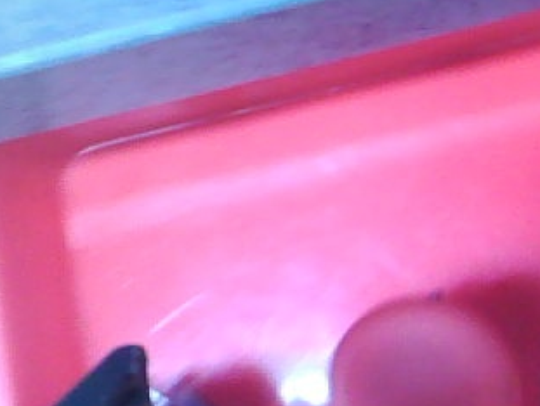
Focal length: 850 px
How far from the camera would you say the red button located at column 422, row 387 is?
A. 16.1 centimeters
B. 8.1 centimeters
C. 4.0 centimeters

A

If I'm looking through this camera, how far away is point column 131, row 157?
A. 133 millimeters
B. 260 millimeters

B

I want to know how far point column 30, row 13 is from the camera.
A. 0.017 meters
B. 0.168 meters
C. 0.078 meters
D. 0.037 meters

B

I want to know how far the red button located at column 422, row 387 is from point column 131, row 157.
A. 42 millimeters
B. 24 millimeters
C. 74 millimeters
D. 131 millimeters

D

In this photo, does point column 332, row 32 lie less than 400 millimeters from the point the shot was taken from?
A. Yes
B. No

A

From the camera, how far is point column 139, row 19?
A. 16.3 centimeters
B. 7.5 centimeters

A

